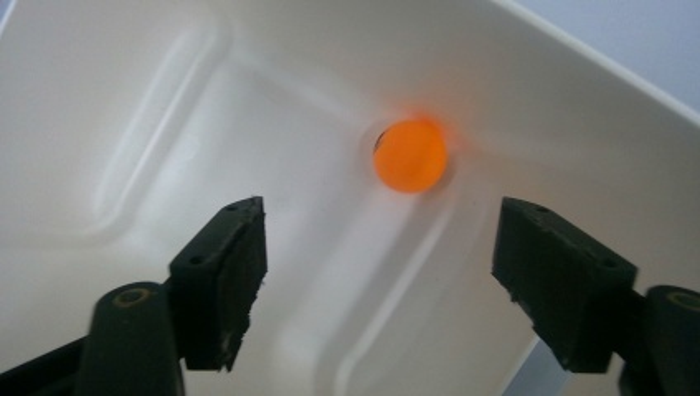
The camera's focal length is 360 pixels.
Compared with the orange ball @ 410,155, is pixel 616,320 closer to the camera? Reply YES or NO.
YES

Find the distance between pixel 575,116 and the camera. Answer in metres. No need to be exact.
approximately 0.13 metres

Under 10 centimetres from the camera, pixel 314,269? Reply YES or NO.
NO

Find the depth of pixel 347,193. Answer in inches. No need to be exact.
approximately 9 inches

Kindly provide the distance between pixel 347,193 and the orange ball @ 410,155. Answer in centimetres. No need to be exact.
approximately 5 centimetres

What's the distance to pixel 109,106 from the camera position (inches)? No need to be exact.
approximately 9 inches

